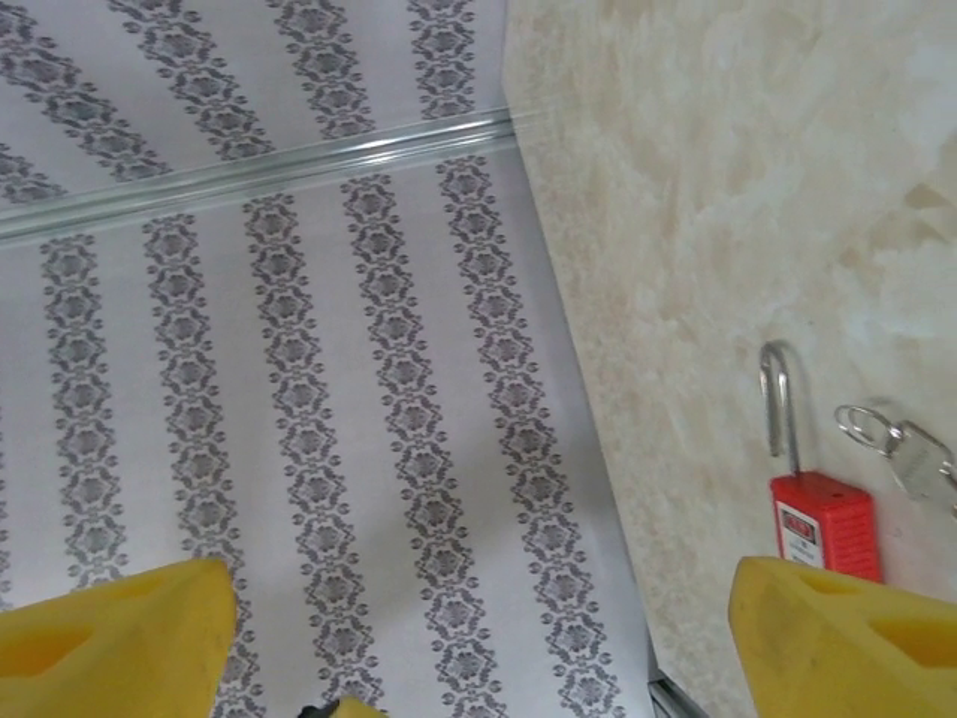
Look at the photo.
The padlock located at (826, 522) — depth? -> 22 centimeters
My fingers vs the label located at (802, 546): how far apart, left to right? -> right 13 centimeters
Looking down the gripper's axis, how far ahead of the tips is the label located at (802, 546)? -> 12 centimeters
Which way to the padlock located at (826, 522) from the tool tip, left or right? -> right
